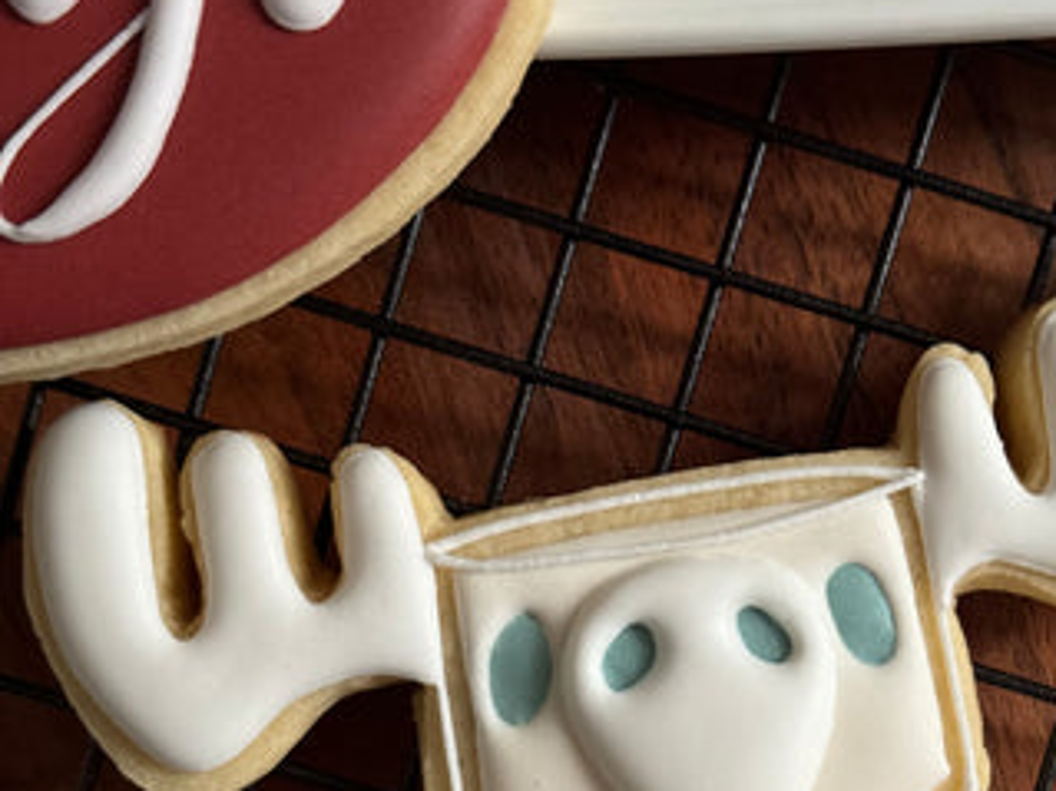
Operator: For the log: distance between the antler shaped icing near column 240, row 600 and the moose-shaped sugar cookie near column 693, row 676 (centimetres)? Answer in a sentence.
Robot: The distance from the antler shaped icing near column 240, row 600 to the moose-shaped sugar cookie near column 693, row 676 is 4.1cm.
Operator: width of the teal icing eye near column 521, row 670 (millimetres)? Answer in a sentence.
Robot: The breadth of the teal icing eye near column 521, row 670 is about 6mm.
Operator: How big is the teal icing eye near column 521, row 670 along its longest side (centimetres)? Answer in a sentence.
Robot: End to end, the teal icing eye near column 521, row 670 spans about 1.0cm.
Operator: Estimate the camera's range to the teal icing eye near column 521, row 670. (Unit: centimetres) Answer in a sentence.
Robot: From where the picture was taken, the teal icing eye near column 521, row 670 is about 30.1cm away.
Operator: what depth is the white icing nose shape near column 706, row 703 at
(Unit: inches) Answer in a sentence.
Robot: The white icing nose shape near column 706, row 703 lies at roughly 11.6in from the camera.
